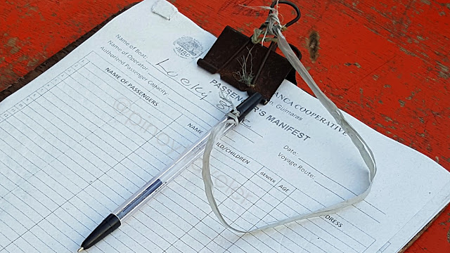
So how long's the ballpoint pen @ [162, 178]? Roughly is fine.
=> 13 cm
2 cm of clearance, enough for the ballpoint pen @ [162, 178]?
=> Yep
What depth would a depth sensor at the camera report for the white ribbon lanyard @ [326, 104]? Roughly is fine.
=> 49 cm
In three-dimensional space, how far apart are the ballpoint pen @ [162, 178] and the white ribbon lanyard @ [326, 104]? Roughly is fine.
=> 11 cm
